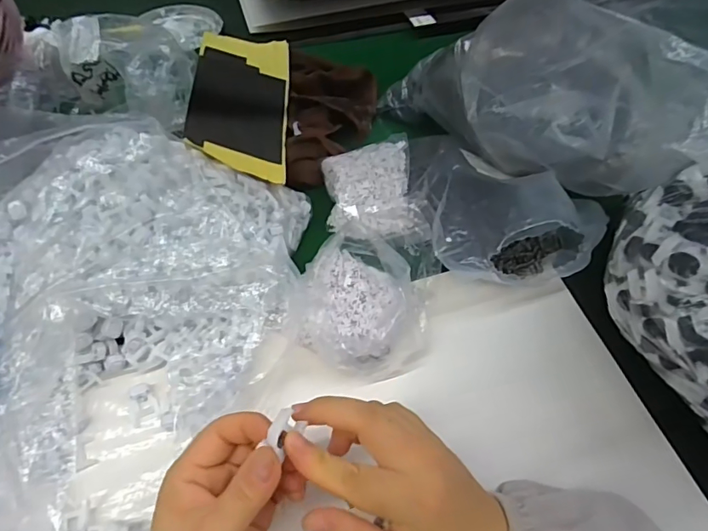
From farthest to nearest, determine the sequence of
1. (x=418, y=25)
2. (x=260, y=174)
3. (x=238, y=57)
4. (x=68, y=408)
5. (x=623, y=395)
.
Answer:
(x=418, y=25) → (x=238, y=57) → (x=260, y=174) → (x=623, y=395) → (x=68, y=408)

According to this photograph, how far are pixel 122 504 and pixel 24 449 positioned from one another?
7.7 cm

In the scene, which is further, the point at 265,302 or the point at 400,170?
the point at 400,170

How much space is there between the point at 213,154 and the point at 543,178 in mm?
290

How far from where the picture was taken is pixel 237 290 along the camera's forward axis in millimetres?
375

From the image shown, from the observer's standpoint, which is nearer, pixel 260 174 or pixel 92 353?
pixel 92 353

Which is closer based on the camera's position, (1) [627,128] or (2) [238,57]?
(1) [627,128]

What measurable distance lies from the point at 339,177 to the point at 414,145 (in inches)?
3.40

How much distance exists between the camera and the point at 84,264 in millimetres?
375

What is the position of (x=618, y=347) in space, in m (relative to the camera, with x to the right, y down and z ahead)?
(0.221, 0.069, 0.398)

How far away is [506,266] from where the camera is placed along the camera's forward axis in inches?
16.76

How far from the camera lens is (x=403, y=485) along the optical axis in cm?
24.4

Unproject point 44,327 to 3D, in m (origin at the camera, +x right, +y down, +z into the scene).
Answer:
(-0.206, 0.041, 0.316)

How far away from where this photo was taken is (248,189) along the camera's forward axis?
0.42m

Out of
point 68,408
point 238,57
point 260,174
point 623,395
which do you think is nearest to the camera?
point 68,408

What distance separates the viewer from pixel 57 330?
32.1 cm

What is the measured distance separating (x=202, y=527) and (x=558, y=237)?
370 millimetres

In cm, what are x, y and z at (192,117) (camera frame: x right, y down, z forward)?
(-15.2, -13.9, 44.9)

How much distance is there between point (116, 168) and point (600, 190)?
42.2 centimetres

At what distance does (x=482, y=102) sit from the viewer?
41.0 centimetres

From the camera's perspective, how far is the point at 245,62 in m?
0.53

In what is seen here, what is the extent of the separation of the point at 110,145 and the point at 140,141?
0.117 ft

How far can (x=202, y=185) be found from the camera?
396 millimetres
